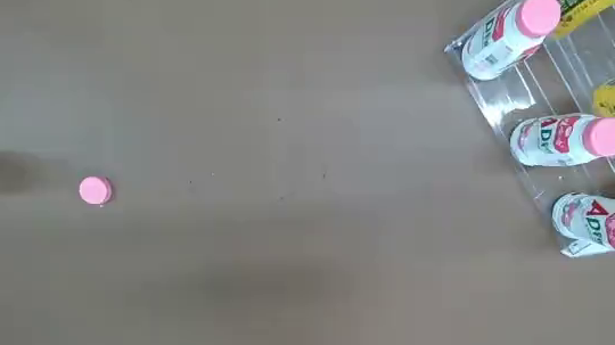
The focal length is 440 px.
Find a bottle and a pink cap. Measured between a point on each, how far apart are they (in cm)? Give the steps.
Bottle: pixel (510, 34), depth ≈ 45.2 cm
Pink cap: pixel (538, 14), depth ≈ 42.3 cm
Difference in the image plane ≈ 1.9 cm
Depth difference = 45.2 - 42.3 = 2.9 cm
Distance = sqrt(difference in the image plane^2 + depth difference^2) = sqrt(1.9^2 + 2.9^2) = 3.5 cm
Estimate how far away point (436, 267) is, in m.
0.647
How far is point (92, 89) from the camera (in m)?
0.612
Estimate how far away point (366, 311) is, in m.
0.652
